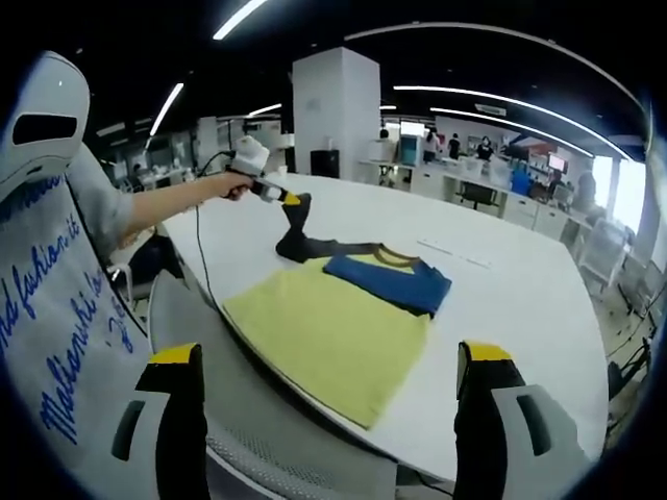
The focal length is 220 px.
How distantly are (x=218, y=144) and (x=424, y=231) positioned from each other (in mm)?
6809

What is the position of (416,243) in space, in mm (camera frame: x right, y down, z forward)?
(279, -22, 672)

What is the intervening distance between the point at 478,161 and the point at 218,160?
6.411 meters

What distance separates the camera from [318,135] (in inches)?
118.99

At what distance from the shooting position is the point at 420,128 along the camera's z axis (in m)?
4.228

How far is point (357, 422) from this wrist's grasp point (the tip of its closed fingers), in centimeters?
20.1

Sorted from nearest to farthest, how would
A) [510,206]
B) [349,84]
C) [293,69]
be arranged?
[510,206], [349,84], [293,69]

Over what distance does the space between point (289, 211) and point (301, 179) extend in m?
1.161

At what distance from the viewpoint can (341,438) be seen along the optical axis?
0.217 metres

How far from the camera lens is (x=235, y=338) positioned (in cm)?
37.9

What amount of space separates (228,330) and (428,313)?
0.401 metres

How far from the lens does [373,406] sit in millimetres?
245

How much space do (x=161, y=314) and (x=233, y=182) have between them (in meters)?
0.288

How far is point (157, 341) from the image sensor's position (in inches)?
7.47

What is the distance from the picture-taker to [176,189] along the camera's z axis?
328mm

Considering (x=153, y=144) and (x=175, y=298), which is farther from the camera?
(x=153, y=144)

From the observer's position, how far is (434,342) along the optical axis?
33.9cm

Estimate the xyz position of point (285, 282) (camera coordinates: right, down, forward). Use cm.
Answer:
(-10.4, 7.6, 50.1)

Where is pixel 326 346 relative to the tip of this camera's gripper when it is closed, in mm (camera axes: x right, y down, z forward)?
(-16, 107, 218)

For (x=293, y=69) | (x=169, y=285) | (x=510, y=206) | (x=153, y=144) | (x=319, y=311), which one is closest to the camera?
(x=169, y=285)

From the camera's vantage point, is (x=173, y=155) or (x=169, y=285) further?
(x=173, y=155)

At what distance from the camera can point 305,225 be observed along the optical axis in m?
0.803

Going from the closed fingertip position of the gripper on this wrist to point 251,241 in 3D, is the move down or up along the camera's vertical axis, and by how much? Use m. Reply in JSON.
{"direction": "up", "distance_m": 0.085}

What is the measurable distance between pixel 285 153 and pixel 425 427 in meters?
4.305

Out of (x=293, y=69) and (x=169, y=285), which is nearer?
(x=169, y=285)

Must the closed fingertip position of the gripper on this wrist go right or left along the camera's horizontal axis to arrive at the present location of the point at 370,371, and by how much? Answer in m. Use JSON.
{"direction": "right", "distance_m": 0.052}

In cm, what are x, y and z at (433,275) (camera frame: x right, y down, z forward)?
(25.5, 6.3, 49.9)
